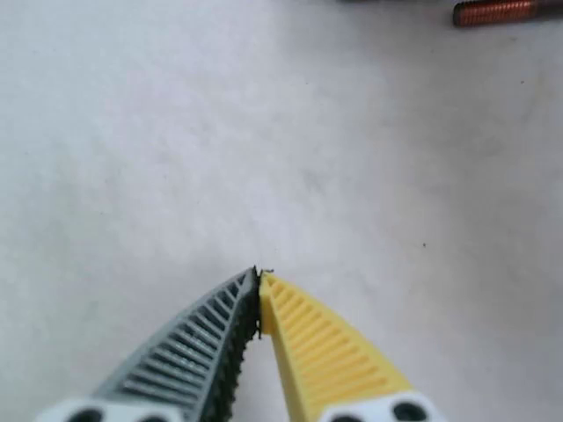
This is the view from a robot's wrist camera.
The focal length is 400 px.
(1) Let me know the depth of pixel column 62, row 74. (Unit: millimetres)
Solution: About 287 millimetres
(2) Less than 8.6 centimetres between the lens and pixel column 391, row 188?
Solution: No
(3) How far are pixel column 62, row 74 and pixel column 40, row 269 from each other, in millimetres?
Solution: About 142 millimetres
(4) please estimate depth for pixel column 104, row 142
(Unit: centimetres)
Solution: About 25.6 centimetres
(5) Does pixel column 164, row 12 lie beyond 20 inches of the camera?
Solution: No
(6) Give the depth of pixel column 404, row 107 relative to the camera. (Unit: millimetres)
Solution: About 212 millimetres
